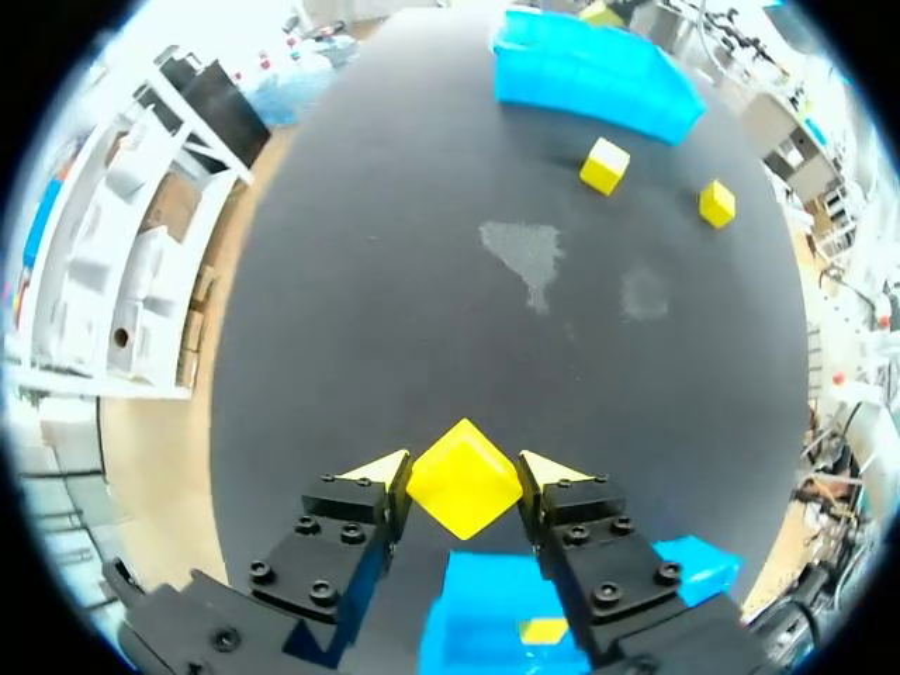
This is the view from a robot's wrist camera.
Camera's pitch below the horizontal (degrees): 80
